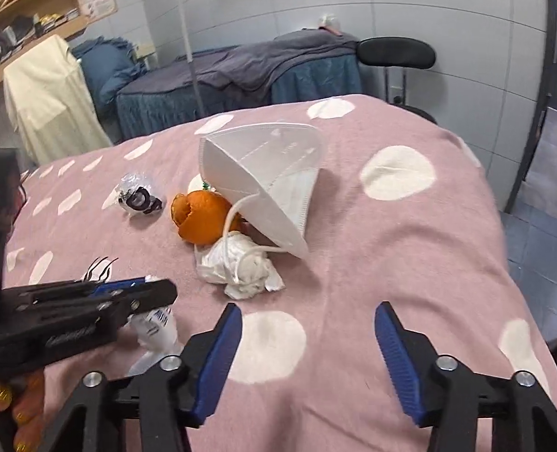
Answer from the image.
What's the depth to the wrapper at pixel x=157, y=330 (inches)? around 6.6 in
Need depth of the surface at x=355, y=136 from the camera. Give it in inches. around 11.4 in
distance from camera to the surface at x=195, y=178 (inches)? around 13.0 in
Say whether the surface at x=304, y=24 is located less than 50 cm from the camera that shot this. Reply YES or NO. NO
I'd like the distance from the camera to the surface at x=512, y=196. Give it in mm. around 962 mm
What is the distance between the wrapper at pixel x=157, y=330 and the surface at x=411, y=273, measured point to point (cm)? around 17.3 cm
